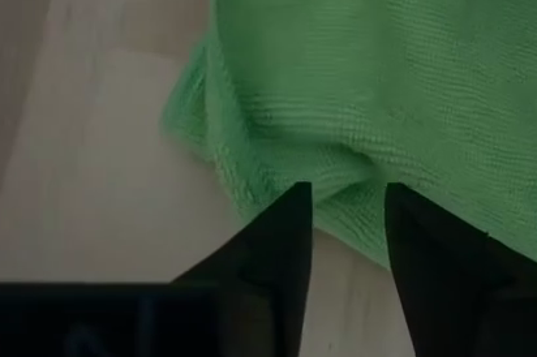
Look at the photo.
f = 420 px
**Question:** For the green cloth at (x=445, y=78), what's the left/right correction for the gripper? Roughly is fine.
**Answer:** From here, 0.04 m right.

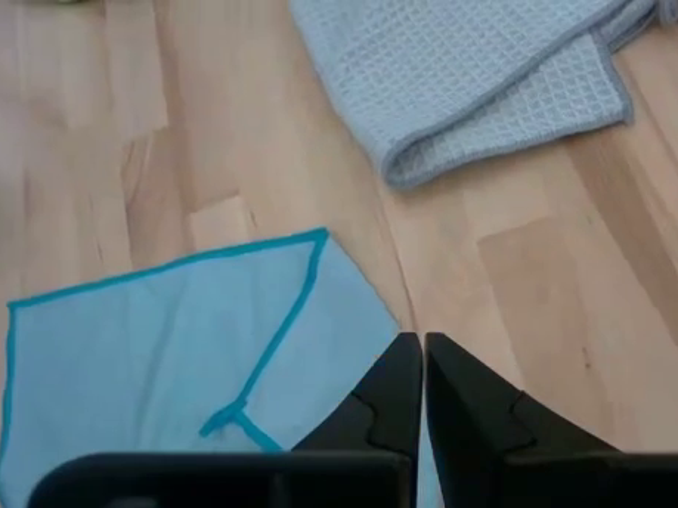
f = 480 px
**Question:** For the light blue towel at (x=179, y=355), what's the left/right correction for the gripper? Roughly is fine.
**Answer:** From here, 0.14 m left.

